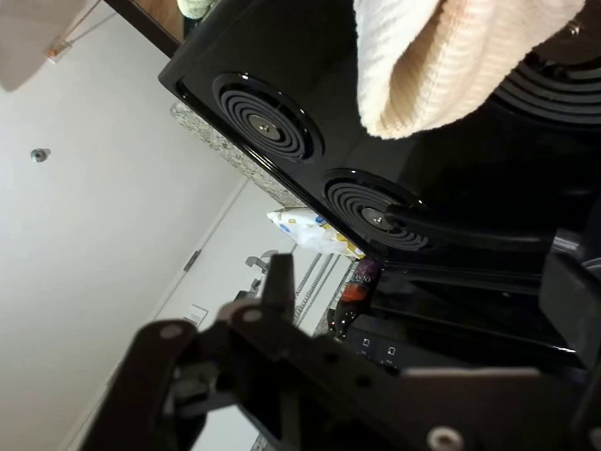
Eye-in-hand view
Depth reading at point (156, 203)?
246 centimeters
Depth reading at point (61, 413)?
225 centimeters
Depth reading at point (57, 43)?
225 centimeters
